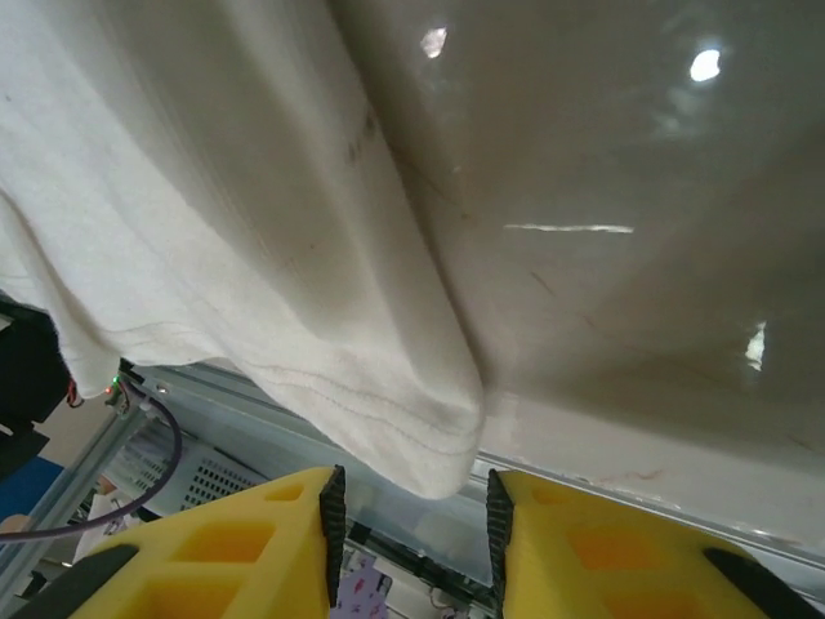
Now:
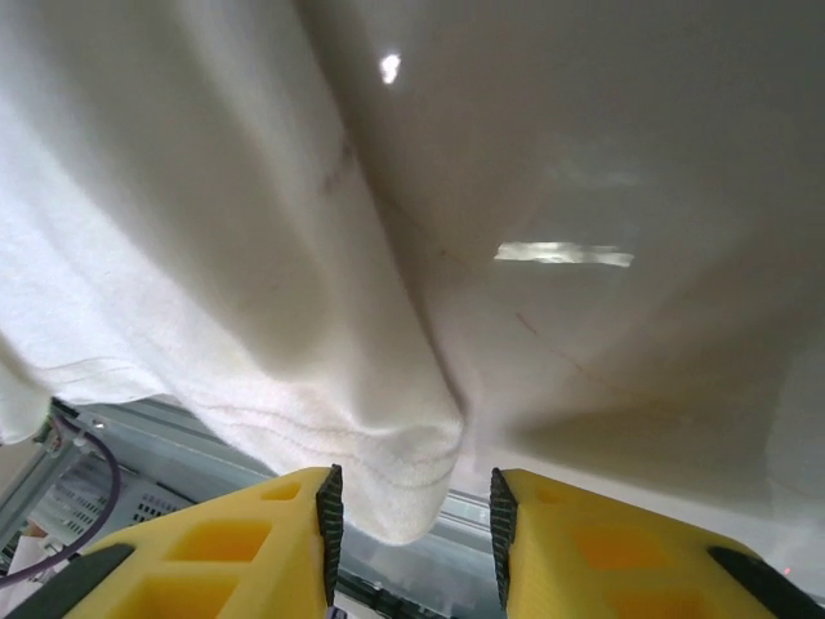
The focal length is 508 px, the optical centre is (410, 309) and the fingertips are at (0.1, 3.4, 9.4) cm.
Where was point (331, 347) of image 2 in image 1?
[365, 307]
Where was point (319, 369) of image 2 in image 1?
[355, 329]
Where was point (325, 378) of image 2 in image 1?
[361, 340]
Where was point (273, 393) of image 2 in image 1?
[316, 354]
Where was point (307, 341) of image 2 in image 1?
[343, 299]
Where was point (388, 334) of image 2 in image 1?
[413, 299]
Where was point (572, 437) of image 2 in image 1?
[594, 392]
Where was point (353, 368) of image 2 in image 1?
[385, 332]
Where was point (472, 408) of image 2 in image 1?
[496, 366]
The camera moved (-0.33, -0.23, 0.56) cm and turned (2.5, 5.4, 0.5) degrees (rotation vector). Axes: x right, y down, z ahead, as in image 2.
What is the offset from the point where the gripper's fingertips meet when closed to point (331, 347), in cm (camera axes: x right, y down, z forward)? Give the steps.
In image 1: (365, 307)
Lens distortion: small
Without the rotation = (365, 307) rotated by (-2.5, -5.4, -0.5) degrees = (316, 330)
Shift in y = 330 − 347 = -17 px
Pixels from centre = 330 − 309 = 21 px
Depth = (focal length × move down − pixels from centre × move ahead) / shift = (508 × (-0.23) − 21 × 0.56) / (-17) = (-116.84 − 11.76) / (-17) = -128.6 / (-17) = 7.6 cm
Right of the camera = (x − centre x) × depth / focal length = (331 − 410) × 7.6 / 508 = -1.2 cm
Down from the camera = (y − centre y) × depth / focal length = (347 − 309) × 7.6 / 508 = 0.6 cm
Offset = (right, down, depth) − fingertips = (-1.2, 0.6, 7.6) − (0.1, 3.4, 9.4) = (-1.3, -2.8, -1.8) cm
Is that point where the fingertips would close? no
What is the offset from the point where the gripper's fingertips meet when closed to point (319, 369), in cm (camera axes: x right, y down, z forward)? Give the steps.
In image 1: (355, 329)
Lens distortion: small
Without the rotation = (355, 329) rotated by (-2.5, -5.4, -0.5) degrees = (306, 352)
Shift in y = 352 − 369 = -17 px
Pixels from centre = 352 − 309 = 43 px
Depth = (focal length × move down − pixels from centre × move ahead) / shift = (508 × (-0.23) − 43 × 0.56) / (-17) = (-116.84 − 24.08) / (-17) = -140.92 / (-17) = 8.3 cm
Right of the camera = (x − centre x) × depth / focal length = (319 − 410) × 8.3 / 508 = -1.5 cm
Down from the camera = (y − centre y) × depth / focal length = (369 − 309) × 8.3 / 508 = 1.0 cm
Offset = (right, down, depth) − fingertips = (-1.5, 1.0, 8.3) − (0.1, 3.4, 9.4) = (-1.6, -2.4, -1.1) cm
Is that point where the fingertips would close? no
